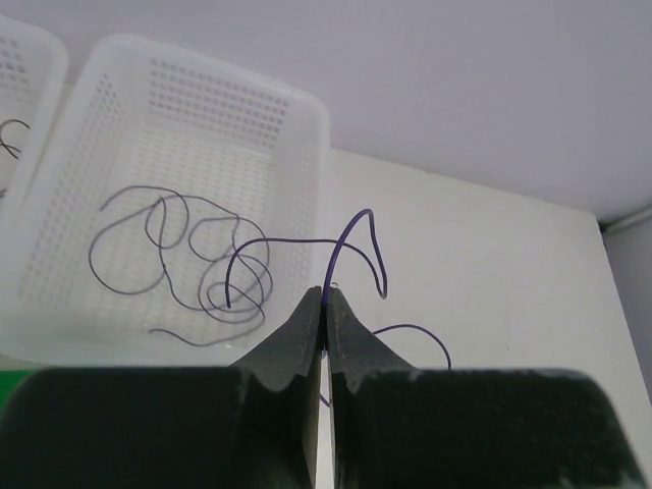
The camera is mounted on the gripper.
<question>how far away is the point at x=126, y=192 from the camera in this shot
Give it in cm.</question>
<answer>around 48cm</answer>
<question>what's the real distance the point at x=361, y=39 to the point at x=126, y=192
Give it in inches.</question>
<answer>around 13in</answer>
